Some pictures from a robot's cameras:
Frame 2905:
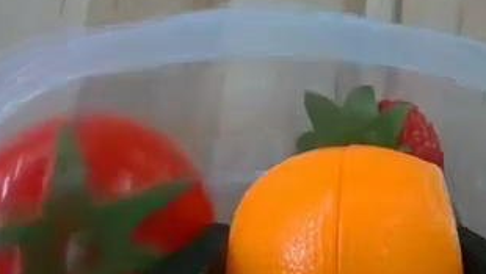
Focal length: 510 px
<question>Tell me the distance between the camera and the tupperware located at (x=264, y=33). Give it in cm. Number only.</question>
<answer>17</answer>
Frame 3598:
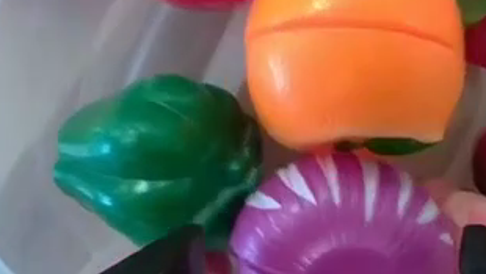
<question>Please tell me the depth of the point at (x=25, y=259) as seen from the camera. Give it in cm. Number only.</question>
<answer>20</answer>
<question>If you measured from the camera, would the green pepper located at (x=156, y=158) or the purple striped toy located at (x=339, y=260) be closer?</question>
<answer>purple striped toy</answer>
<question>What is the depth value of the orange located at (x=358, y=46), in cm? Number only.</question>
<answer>10</answer>
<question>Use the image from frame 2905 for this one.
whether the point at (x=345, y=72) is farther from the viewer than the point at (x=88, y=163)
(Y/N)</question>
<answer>Y.</answer>
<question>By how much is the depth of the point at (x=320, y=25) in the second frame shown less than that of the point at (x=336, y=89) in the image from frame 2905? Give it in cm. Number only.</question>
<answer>6</answer>
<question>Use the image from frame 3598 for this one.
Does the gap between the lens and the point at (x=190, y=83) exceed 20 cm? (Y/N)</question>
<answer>N.</answer>
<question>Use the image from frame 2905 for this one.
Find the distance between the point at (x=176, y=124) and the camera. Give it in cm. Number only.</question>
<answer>16</answer>
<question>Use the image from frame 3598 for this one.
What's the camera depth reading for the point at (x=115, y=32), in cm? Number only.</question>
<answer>18</answer>
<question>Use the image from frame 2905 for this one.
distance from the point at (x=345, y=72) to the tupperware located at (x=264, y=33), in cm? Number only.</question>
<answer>3</answer>
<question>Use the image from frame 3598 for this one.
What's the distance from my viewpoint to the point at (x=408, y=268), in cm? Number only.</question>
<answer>10</answer>
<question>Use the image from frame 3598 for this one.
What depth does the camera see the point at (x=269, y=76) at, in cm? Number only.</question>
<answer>11</answer>
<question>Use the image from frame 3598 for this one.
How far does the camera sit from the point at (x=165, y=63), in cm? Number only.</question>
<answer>17</answer>
